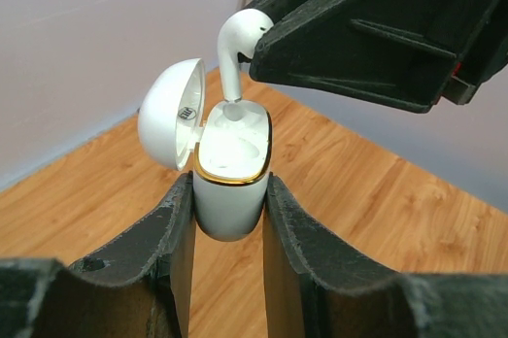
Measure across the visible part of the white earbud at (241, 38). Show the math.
True span ~ 2.6 cm
Endpoints: (221, 85), (254, 10)
Apparent span = sqrt((254 - 221)**2 + (85 - 10)**2) = 82 px
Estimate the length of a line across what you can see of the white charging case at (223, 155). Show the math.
True span ~ 4.9 cm
Endpoints: (164, 72), (261, 208)
Apparent span = sqrt((261 - 164)**2 + (208 - 72)**2) = 167 px
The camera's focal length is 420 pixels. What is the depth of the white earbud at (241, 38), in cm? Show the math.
Depth = focal length * true span / apparent span = 420 * 2.6 / 82 = 13.3 cm
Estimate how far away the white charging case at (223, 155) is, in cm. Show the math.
Depth = focal length * true span / apparent span = 420 * 4.9 / 167 = 12.3 cm
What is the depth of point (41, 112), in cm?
63.6
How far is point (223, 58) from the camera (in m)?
0.136
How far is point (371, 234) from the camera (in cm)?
68.3
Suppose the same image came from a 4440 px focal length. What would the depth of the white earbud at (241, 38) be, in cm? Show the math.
Depth = focal length * true span / apparent span = 4440 * 2.6 / 82 = 140.8 cm
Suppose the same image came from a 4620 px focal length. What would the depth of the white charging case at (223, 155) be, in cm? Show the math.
Depth = focal length * true span / apparent span = 4620 * 4.9 / 167 = 135.6 cm
